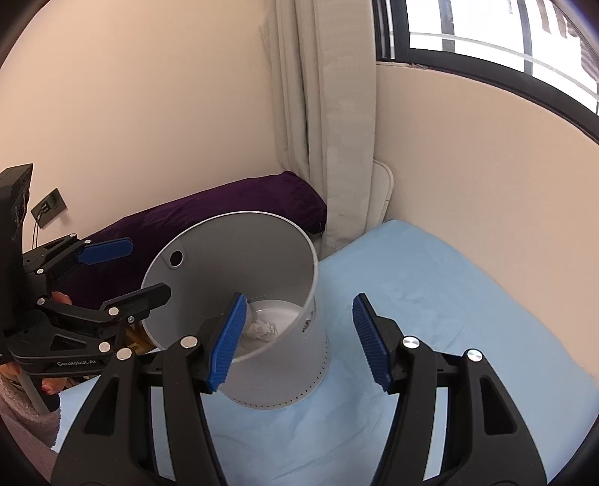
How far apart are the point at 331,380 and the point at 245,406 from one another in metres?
0.183

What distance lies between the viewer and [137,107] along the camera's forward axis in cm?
52.5

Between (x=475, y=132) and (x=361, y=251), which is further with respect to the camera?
(x=361, y=251)

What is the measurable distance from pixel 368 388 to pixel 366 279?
27.3 centimetres

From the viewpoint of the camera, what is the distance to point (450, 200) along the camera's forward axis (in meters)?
0.535

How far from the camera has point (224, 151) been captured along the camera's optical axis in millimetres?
784

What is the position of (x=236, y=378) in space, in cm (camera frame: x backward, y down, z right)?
(-20.8, 14.6, -6.7)

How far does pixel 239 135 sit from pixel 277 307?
633 millimetres

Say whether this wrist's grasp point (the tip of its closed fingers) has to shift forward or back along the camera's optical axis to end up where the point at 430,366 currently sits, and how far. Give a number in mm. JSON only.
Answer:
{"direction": "back", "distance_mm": 68}

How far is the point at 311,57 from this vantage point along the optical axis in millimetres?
453

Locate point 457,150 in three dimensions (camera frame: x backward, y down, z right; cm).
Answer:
(-45.1, -22.9, 39.8)

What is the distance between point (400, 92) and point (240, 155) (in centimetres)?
60.6

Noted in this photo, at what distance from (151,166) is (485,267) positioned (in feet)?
3.703

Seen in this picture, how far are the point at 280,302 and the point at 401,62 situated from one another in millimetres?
741

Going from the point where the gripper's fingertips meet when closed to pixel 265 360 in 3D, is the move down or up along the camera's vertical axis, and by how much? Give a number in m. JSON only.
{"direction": "down", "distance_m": 0.076}

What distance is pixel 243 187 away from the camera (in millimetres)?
788

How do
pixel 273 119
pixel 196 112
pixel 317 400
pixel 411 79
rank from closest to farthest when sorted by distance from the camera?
pixel 317 400, pixel 411 79, pixel 196 112, pixel 273 119

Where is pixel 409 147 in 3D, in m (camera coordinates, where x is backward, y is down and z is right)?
(-0.576, -0.270, 0.316)

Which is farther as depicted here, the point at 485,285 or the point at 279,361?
the point at 485,285

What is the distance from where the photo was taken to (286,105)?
2.153 feet

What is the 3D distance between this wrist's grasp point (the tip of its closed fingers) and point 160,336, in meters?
0.209

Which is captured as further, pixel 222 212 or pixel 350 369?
pixel 222 212

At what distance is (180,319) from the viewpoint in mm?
315

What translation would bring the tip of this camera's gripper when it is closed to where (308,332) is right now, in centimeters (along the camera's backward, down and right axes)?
(-10.2, 6.1, 0.8)

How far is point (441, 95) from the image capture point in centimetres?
40.6

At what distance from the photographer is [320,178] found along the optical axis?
71.9 centimetres

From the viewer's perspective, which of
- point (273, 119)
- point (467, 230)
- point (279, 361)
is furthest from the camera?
point (273, 119)
